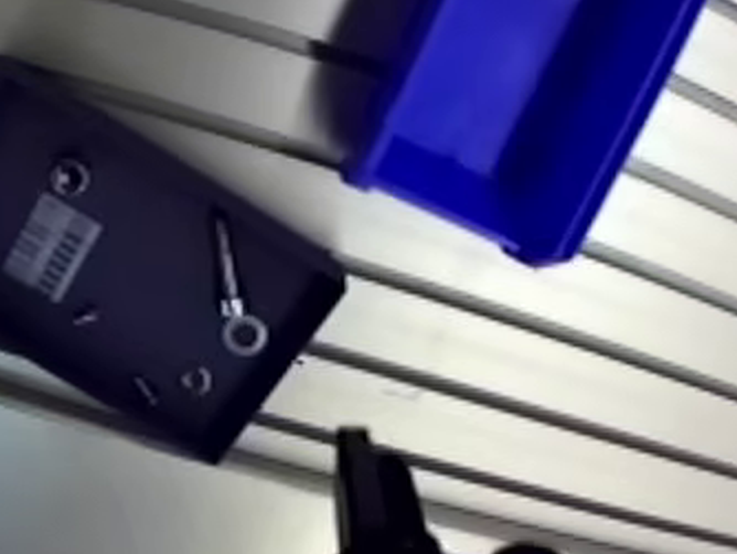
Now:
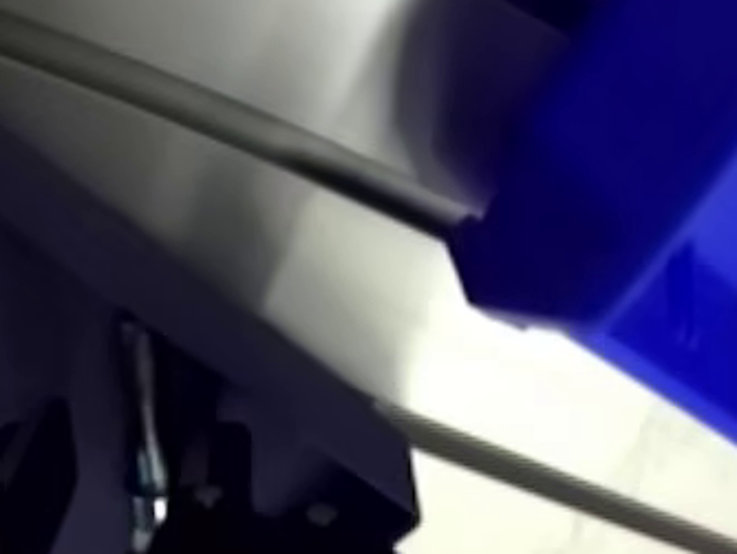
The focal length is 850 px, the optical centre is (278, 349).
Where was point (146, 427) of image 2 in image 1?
[226, 266]
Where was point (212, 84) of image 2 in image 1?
[240, 119]
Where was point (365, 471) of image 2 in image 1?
[326, 270]
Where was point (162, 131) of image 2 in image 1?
[221, 140]
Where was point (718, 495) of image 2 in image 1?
[516, 288]
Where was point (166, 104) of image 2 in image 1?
[221, 130]
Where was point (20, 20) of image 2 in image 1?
[157, 100]
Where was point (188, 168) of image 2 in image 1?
[233, 155]
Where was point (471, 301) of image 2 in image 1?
[342, 180]
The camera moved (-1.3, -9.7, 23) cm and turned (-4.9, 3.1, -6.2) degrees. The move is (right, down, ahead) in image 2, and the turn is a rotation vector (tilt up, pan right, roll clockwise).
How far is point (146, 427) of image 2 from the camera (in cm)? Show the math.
Same point in image 1: (226, 266)
Lens distortion: small
Corrected for the turn = (226, 266) rotated by (4.9, -3.1, 6.2) degrees = (192, 184)
Parallax in y = 184 - 427 = -243 px
Pixels from centre = 184 - 349 = -165 px
Depth = (focal length * move down - pixels from centre * move ahead) / parallax = (850 * (-9.7) - (-165) * 23) / (-243) = (-8245 - (-3795)) / (-243) = -4450 / (-243) = 18.3 cm
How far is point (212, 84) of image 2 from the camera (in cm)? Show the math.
Same point in image 1: (240, 119)
Lens distortion: too large to triangulate
Estimated depth ≈ 15.9 cm
